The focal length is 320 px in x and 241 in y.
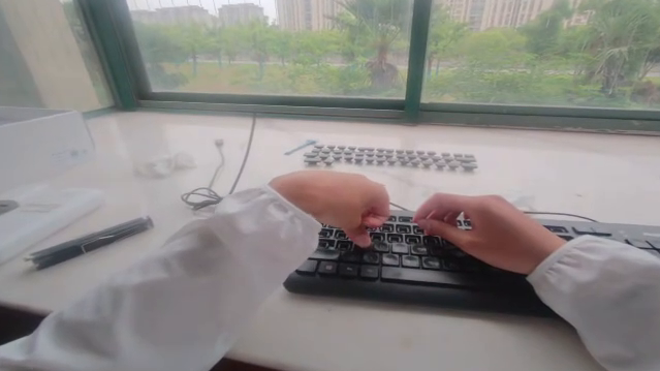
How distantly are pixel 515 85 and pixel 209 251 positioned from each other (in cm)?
588.9

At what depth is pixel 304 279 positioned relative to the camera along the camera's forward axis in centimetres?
32.0

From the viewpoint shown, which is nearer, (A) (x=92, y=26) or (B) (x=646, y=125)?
(B) (x=646, y=125)

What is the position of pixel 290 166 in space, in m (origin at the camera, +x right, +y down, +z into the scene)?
(-0.071, -0.046, 0.586)

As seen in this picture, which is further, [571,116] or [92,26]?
[92,26]

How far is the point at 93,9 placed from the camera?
2.791ft

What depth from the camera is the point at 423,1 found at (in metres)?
0.619

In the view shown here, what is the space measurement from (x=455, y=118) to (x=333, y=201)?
69.6 centimetres

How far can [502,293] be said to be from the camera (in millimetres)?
288

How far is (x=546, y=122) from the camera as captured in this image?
763 millimetres

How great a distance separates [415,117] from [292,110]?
38.7 centimetres

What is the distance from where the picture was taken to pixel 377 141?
699mm

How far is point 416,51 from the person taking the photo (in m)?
0.690

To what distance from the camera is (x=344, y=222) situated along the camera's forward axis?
0.301 meters

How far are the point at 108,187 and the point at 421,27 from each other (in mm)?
742

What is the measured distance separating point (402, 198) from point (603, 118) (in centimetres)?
65.8

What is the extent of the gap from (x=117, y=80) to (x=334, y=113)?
719 mm

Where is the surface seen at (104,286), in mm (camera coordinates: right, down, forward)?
(-149, 87, 239)

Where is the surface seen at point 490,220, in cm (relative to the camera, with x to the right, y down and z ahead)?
(14.2, 4.0, 28.7)

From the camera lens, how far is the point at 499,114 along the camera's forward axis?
77.6 centimetres
